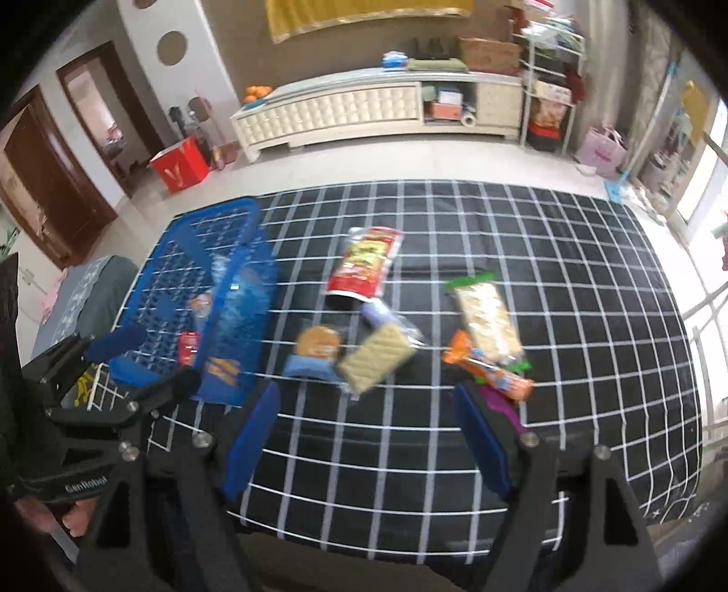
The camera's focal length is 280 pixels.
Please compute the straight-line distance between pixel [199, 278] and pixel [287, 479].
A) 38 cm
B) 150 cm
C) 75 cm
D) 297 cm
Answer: A)
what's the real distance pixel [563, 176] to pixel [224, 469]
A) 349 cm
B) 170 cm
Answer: B)
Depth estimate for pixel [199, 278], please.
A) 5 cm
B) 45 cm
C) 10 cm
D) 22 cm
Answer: B)
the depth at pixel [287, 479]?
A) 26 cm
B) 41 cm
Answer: A)
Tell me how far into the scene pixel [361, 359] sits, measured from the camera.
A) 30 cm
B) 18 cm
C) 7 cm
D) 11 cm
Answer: A)
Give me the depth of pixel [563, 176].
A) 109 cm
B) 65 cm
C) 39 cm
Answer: A)
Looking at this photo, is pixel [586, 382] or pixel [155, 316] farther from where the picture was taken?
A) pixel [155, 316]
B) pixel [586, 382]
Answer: A)
